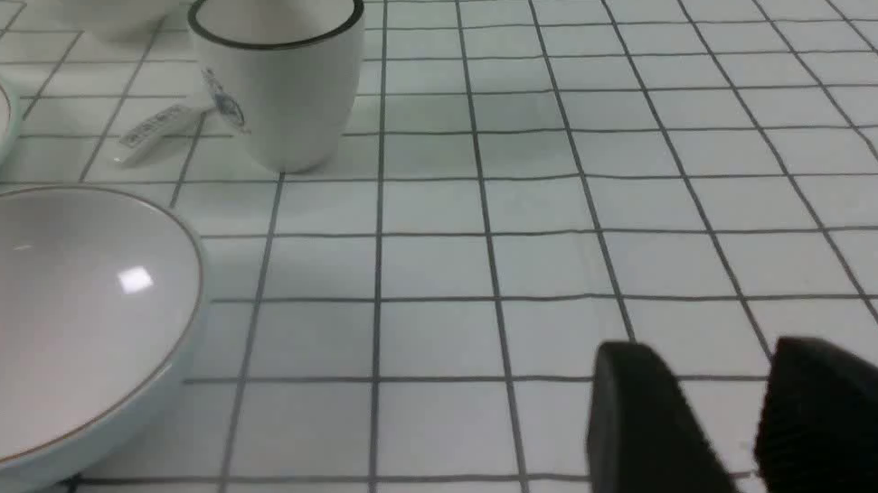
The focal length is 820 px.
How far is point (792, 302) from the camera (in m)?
0.331
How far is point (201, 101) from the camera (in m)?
0.449
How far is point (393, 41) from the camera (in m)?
0.515
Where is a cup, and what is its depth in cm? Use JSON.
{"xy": [277, 23], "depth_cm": 40.5}
